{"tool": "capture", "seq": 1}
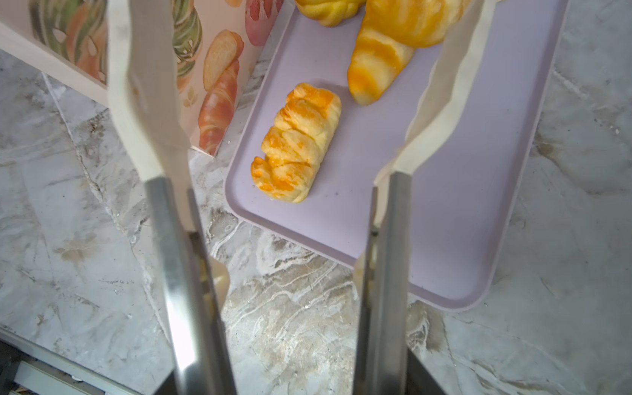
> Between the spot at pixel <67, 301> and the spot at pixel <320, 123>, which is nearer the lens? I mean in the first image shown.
The spot at pixel <320, 123>.
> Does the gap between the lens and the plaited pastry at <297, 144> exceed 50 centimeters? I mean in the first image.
No.
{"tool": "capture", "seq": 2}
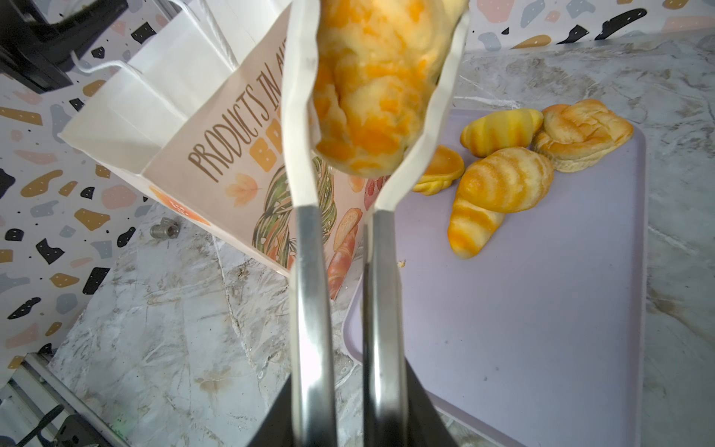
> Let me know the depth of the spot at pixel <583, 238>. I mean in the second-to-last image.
24.8 centimeters.
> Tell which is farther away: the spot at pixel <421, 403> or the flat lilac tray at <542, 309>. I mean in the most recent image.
The flat lilac tray at <542, 309>.
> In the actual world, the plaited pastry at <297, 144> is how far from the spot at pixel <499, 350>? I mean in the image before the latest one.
24.9 centimeters.
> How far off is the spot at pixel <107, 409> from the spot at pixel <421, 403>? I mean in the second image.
53.9 centimeters.
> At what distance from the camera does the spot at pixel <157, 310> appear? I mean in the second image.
42.8 centimeters.
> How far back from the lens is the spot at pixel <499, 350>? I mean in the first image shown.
24.1 centimeters.
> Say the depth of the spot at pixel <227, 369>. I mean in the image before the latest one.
6.2 centimeters.
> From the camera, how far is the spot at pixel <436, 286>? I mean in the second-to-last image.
24.9 centimeters.
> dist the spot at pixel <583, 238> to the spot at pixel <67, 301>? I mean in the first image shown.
53.5 centimeters.
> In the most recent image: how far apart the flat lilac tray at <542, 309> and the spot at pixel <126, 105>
41.6 centimeters.
